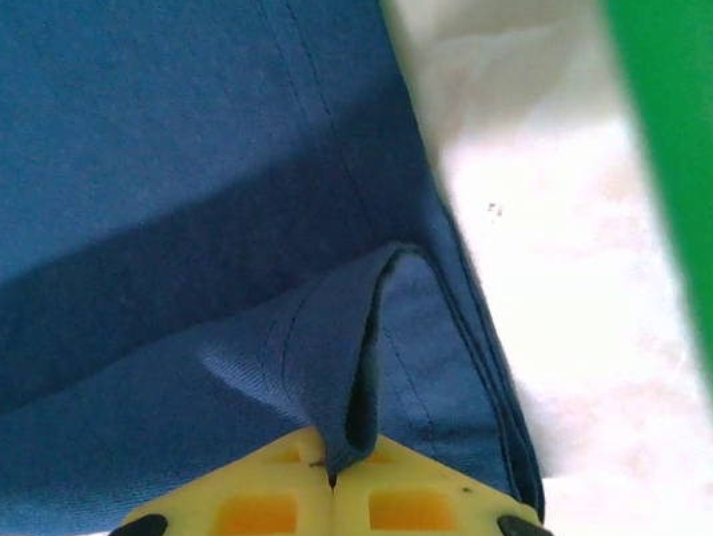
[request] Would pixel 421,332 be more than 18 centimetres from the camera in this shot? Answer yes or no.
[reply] No.
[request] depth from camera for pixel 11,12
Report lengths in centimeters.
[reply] Looks like 13.9 centimetres.
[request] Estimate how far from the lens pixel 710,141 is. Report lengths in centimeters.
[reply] It's 10.1 centimetres away.
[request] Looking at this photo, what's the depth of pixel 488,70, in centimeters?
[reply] Pixel 488,70 sits about 10.7 centimetres away.
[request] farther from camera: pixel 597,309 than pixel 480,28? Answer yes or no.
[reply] Yes.
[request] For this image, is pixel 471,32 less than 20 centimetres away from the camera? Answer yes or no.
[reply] Yes.
